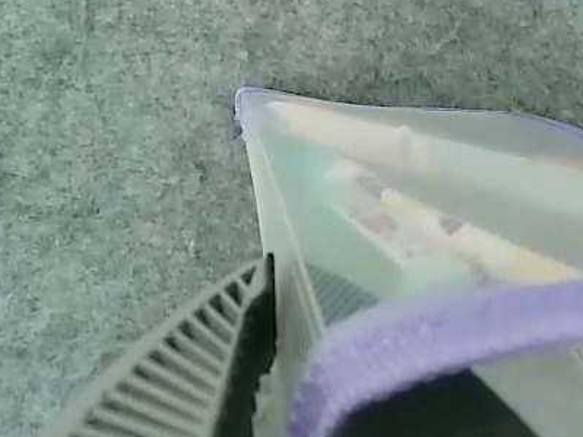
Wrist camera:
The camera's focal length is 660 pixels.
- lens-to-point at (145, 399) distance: 0.10 m.
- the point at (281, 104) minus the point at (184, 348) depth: 0.17 m.
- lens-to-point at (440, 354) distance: 0.09 m.
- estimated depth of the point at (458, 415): 0.09 m.
